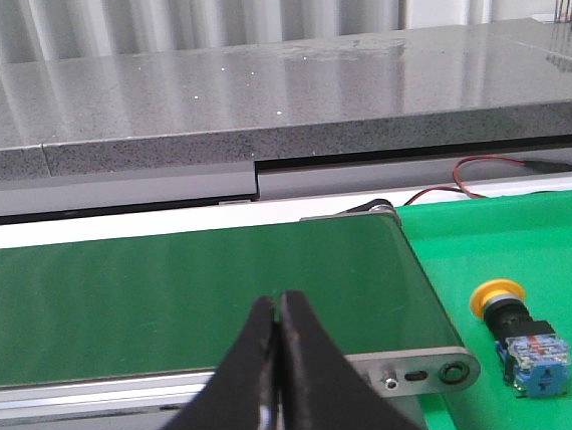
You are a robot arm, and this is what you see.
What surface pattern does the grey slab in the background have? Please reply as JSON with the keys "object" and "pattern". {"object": "grey slab", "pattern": "speckled"}
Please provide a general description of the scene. The scene shows a green work area containing a dark green panel bordered by a metallic frame, with a grey slab extending across the background. A dark gripper-like shape enters from the bottom edge, and a small object with yellow, black and blue parts lies to the right.
How far is the spot at 530,277 from me, looking through this camera, in centimetres? 37.1 centimetres or so.
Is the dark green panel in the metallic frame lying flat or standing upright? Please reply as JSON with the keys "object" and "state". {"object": "dark green panel", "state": "lying flat"}
Need the farther of the point @ 518,339 and the green mat @ 518,240 from the camera. The farther one is the green mat.
What's the camera depth reading for the spot at 139,228, in centimetres? The spot at 139,228 sits about 48.6 centimetres away.
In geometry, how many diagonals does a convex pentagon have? A convex pentagon has five diagonals.
